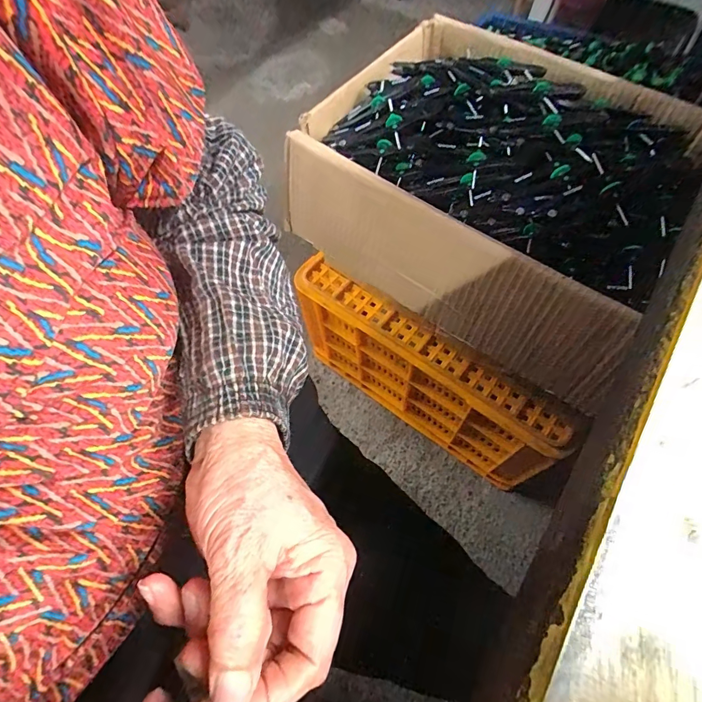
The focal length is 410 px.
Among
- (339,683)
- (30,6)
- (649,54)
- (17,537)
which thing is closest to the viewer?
(30,6)

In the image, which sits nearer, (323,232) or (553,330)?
(553,330)

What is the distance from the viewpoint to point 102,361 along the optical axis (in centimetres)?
17.6

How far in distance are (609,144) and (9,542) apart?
50.6 centimetres

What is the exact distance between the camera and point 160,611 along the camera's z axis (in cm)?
17.2

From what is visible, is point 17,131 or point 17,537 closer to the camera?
point 17,131

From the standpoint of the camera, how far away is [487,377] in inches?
21.79

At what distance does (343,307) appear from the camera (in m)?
0.61

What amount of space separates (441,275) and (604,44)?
634mm

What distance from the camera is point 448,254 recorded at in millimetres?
378

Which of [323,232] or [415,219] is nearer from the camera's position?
[415,219]

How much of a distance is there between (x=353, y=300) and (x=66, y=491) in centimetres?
48.4

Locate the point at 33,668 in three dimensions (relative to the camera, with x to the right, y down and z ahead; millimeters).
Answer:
(-149, 150, 190)

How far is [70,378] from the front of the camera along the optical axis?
0.17m

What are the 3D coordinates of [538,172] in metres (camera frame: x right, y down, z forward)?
(0.171, -0.162, 0.372)

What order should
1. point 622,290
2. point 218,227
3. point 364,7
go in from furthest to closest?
point 364,7, point 622,290, point 218,227

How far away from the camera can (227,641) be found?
143mm

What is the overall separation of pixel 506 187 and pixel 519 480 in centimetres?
51.0

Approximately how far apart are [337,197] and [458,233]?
14.8 centimetres

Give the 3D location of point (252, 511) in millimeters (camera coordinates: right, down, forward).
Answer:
(-41, 67, 168)

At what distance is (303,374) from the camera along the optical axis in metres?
0.25

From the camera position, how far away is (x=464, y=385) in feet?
1.81

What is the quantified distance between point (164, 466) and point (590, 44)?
2.988 feet
